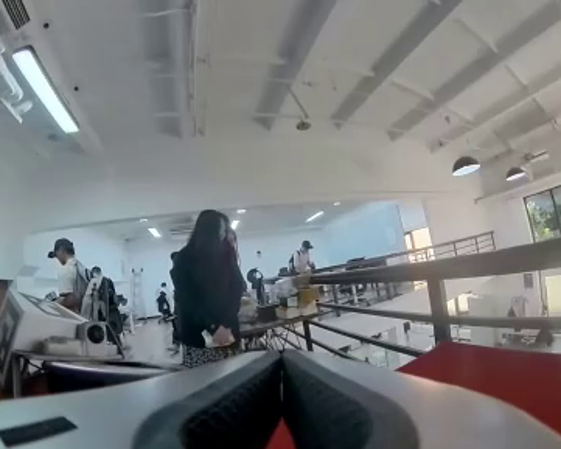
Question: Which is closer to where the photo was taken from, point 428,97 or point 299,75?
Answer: point 299,75

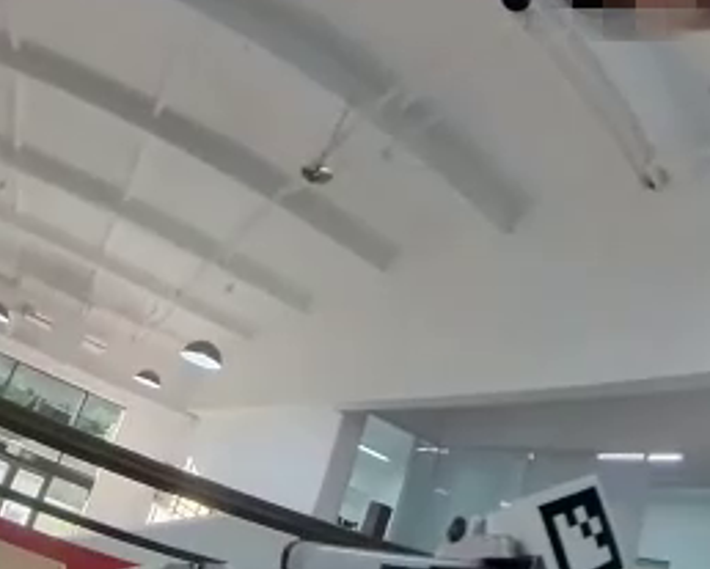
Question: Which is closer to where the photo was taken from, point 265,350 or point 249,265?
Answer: point 249,265

